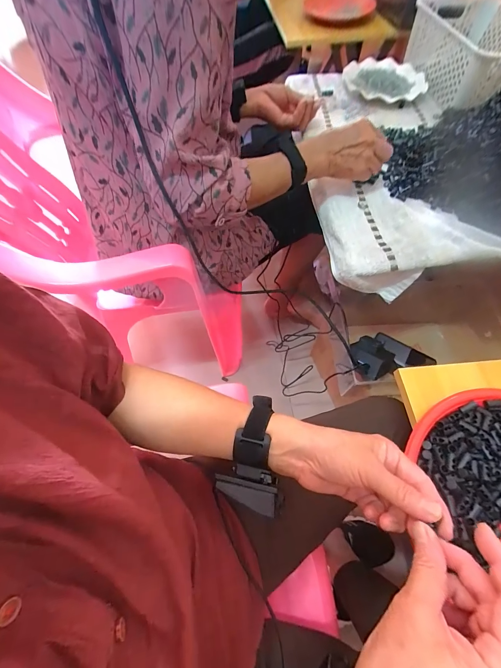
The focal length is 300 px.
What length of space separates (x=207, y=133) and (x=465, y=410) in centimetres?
43.8

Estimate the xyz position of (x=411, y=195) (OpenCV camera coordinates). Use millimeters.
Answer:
(278, -239, 523)

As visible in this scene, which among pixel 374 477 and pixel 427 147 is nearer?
pixel 374 477

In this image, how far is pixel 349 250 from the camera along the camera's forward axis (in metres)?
0.472

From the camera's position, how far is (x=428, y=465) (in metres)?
0.313

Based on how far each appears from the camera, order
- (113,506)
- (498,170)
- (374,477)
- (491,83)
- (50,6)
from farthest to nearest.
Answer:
1. (491,83)
2. (498,170)
3. (50,6)
4. (374,477)
5. (113,506)

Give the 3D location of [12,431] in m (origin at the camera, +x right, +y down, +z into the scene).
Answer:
(-0.140, 0.058, 0.179)

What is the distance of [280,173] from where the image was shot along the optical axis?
0.439 meters

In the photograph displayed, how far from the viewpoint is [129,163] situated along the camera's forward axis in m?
0.416

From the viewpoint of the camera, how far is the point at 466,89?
0.608 m

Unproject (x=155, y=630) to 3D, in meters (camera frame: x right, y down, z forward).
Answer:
(-0.065, 0.204, 0.208)

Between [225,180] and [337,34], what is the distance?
0.746 m

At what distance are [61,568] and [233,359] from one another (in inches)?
23.26

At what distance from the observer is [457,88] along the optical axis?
2.037 ft

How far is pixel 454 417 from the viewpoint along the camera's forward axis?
13.11 inches

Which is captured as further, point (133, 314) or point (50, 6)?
point (133, 314)

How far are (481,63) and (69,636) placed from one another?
3.144ft

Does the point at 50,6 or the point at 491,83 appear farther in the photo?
the point at 491,83

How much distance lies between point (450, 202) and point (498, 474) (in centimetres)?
42.7

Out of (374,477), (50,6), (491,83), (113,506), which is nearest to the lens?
(113,506)

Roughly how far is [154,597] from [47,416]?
5.86 inches

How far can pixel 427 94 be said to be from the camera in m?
0.664

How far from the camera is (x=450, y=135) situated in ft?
1.774
